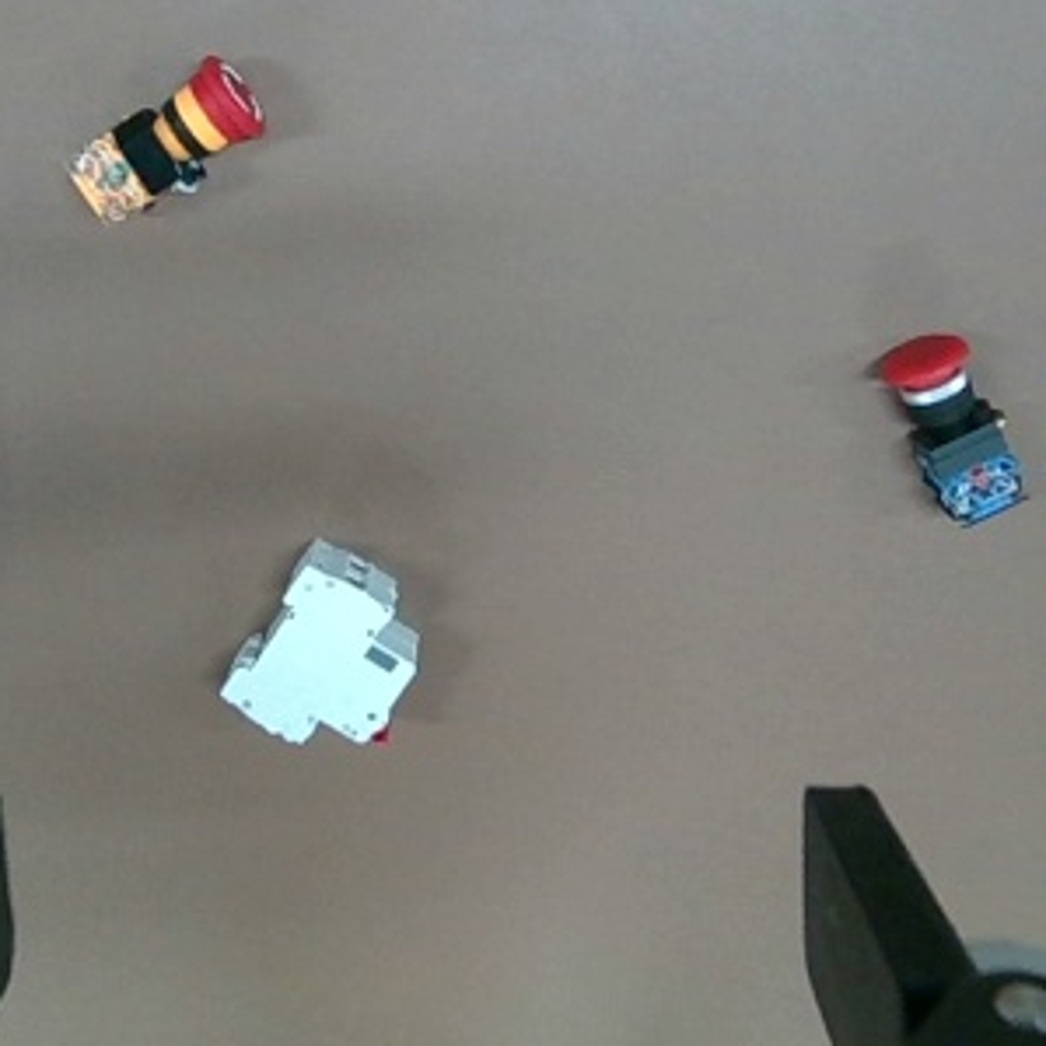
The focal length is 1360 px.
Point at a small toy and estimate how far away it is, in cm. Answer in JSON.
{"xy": [963, 456], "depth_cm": 57.9}
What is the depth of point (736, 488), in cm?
60.9
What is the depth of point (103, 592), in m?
0.62
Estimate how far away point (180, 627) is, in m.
0.62
